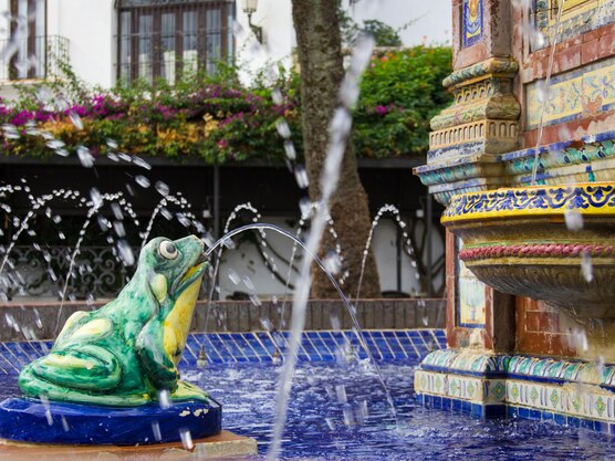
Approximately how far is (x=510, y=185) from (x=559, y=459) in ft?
7.03

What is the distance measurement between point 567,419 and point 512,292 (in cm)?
74

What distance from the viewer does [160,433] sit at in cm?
478

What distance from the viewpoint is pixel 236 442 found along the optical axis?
4823 millimetres

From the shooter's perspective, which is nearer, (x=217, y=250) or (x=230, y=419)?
(x=230, y=419)

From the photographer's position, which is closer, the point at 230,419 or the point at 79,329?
the point at 79,329

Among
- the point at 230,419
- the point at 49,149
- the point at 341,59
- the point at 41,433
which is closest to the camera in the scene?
the point at 41,433

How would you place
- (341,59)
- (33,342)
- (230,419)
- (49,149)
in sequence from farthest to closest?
(49,149), (341,59), (33,342), (230,419)

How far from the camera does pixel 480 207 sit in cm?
584

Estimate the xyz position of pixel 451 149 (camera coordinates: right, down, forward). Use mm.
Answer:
(836, -468, 7167)

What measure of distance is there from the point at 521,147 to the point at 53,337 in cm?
432

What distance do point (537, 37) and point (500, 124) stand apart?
0.52 meters

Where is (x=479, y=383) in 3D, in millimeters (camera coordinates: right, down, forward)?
(952, 845, 6847)

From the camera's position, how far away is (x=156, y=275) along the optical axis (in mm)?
4994

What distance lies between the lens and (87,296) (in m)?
17.8

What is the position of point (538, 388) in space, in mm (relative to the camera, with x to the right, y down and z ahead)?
(1224, 840, 6567)

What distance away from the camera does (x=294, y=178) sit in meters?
18.7

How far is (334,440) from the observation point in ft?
18.2

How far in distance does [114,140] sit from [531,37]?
11197 millimetres

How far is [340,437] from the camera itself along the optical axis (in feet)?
18.6

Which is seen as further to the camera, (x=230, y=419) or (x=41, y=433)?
(x=230, y=419)

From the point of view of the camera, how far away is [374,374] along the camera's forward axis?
29.4 feet

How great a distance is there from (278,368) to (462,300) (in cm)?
240
